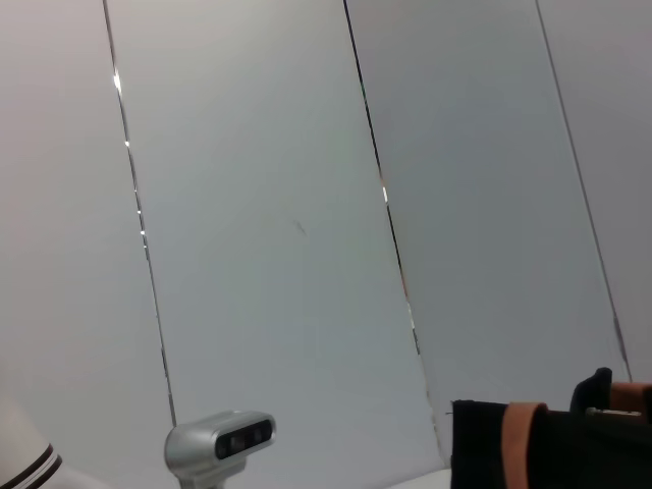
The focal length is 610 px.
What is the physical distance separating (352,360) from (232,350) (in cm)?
18.5

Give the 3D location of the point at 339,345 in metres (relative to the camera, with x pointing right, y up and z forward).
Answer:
(0.010, -0.153, 0.945)

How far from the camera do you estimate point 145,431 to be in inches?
33.00

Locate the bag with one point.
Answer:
(479, 448)

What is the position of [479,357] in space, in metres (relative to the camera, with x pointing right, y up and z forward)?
(0.217, -0.165, 0.918)

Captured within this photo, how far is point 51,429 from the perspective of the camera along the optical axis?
800 millimetres

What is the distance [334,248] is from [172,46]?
15.06 inches

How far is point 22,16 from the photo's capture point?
2.771ft

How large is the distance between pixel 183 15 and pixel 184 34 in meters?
0.03

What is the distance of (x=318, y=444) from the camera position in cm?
92.2

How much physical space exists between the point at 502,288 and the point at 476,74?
307mm

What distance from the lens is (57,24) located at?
858 mm

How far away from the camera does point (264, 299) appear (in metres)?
0.92

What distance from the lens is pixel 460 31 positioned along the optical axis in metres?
0.89

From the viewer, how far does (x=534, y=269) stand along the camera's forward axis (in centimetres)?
86.3
